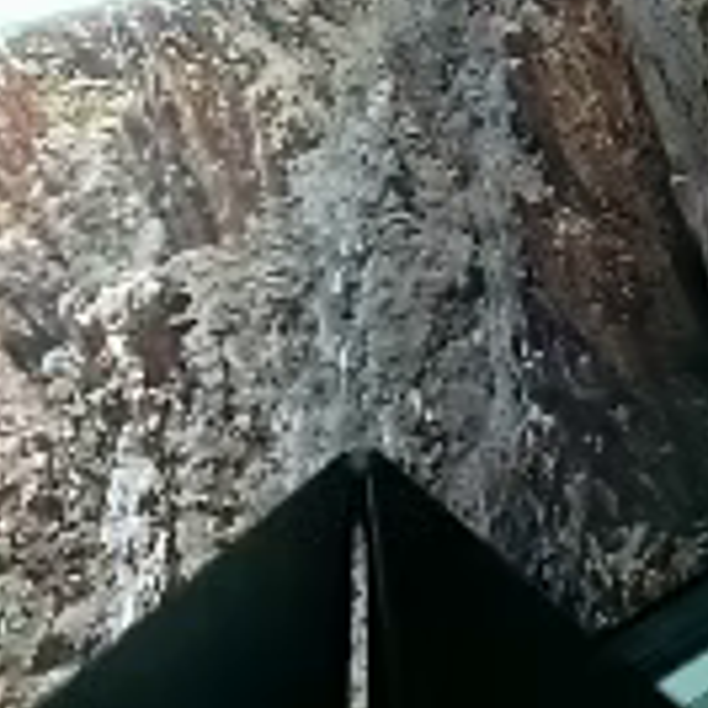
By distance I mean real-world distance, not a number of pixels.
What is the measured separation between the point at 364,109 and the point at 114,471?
17.1cm

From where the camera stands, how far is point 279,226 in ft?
1.562

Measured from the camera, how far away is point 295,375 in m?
0.471

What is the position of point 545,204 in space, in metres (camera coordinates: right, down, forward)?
(0.079, -0.061, 0.526)

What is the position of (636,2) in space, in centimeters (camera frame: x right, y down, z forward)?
(12.4, -15.5, 56.0)

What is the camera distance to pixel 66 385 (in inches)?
17.18

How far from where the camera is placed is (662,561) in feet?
1.740

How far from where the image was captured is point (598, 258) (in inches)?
21.01

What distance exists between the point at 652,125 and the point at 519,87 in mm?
67

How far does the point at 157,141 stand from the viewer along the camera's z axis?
0.461 m

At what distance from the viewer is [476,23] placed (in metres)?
0.524

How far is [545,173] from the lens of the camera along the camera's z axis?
1.734 ft

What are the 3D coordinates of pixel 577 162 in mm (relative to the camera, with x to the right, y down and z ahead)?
(94, -80, 536)

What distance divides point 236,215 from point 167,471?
9.7cm

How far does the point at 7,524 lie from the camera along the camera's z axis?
0.424 metres

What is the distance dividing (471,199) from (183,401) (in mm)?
146

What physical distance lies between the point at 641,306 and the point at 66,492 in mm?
252

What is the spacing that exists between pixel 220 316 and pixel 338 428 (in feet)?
0.198
